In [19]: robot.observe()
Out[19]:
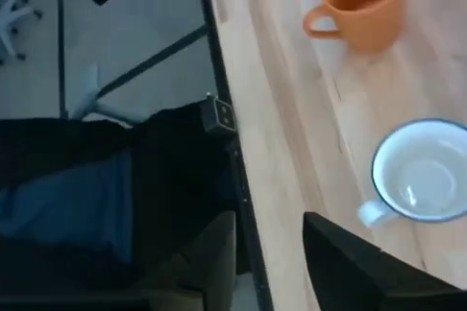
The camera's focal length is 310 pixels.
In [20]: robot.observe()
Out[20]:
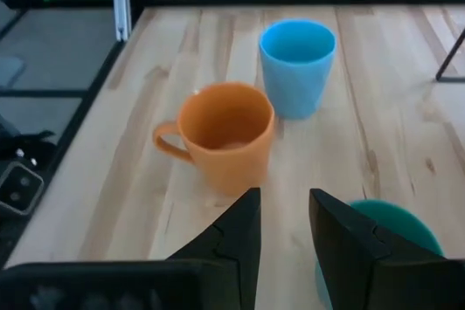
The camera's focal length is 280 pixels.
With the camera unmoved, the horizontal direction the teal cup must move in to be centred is left.
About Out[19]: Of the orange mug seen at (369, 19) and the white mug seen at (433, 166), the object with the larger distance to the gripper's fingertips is the orange mug.
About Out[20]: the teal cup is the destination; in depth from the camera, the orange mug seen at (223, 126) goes closer
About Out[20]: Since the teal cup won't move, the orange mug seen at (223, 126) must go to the right in the image to meet it.
